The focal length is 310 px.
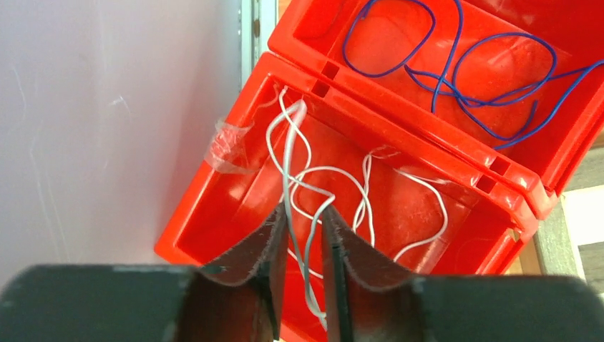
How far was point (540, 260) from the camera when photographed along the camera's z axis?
186 mm

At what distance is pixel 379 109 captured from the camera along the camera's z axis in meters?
0.146

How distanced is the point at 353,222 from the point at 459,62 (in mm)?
160

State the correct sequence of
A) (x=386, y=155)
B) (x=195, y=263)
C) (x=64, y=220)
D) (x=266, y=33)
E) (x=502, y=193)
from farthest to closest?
(x=266, y=33) → (x=386, y=155) → (x=502, y=193) → (x=64, y=220) → (x=195, y=263)

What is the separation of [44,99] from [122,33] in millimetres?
51

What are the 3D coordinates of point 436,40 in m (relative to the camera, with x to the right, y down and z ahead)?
(0.093, -0.090, 0.212)

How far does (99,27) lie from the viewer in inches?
4.98

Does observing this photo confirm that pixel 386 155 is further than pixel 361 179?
No

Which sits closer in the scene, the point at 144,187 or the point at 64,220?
the point at 64,220

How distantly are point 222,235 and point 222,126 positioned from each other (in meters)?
0.087

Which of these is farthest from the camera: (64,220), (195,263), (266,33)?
(266,33)

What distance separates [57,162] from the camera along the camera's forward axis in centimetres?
10.8

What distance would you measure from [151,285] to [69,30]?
118mm

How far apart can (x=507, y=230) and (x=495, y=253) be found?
0.58 inches

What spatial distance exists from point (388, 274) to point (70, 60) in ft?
0.425

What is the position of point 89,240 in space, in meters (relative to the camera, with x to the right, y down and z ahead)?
(-0.083, 0.027, 0.121)

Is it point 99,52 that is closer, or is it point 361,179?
point 99,52

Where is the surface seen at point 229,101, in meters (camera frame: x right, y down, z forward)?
(-0.061, -0.059, 0.262)

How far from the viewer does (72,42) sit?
114 mm

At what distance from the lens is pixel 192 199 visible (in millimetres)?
160

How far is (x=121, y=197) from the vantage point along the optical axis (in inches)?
5.44

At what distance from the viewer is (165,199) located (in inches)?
6.78

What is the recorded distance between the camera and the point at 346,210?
0.732ft
